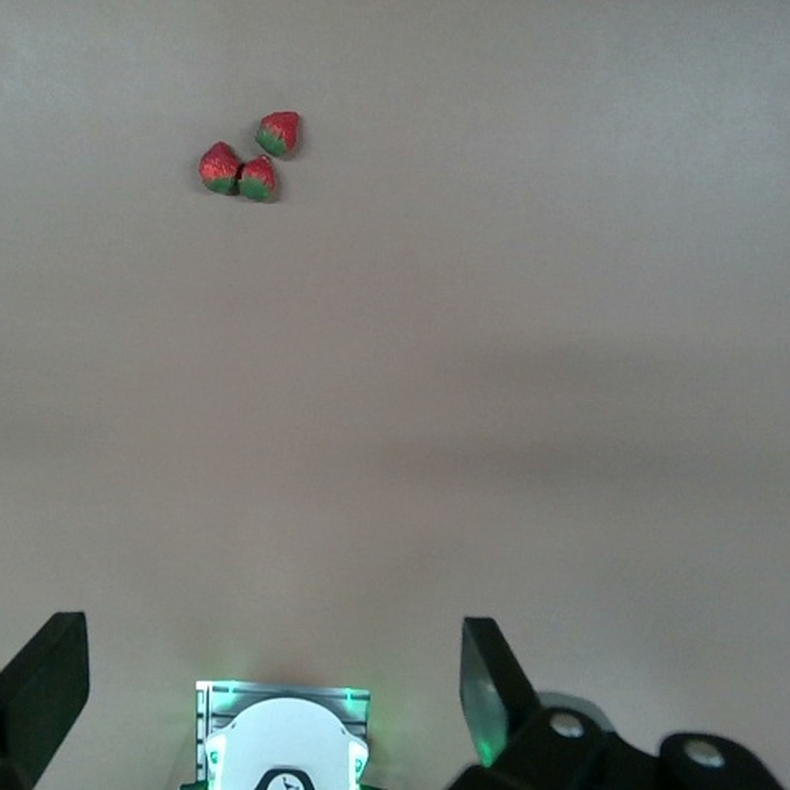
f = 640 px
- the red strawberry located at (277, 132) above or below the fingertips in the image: above
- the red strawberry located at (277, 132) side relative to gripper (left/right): left
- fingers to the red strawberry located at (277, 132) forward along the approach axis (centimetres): 38
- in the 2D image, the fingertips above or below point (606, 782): above
